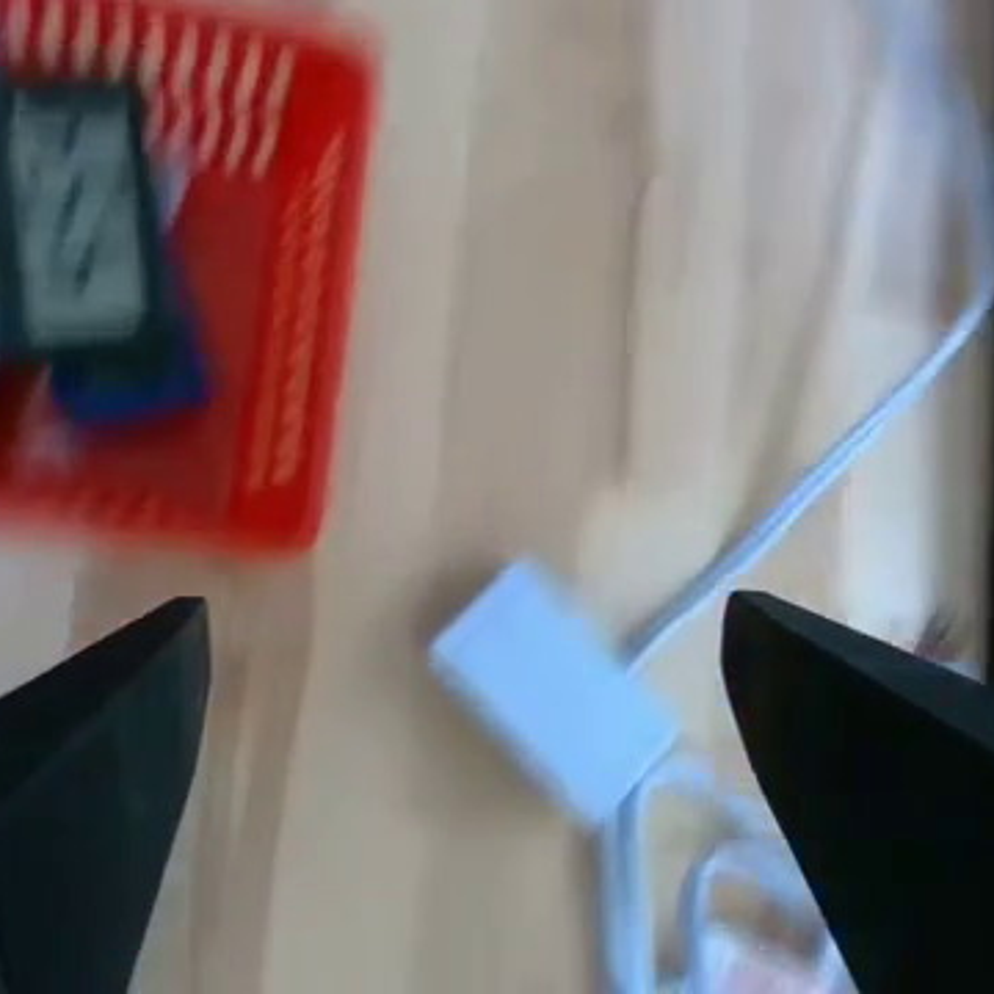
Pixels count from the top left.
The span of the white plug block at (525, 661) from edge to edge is 37 mm.
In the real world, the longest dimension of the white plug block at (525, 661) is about 64 mm.
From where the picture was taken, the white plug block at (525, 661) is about 230 mm away.
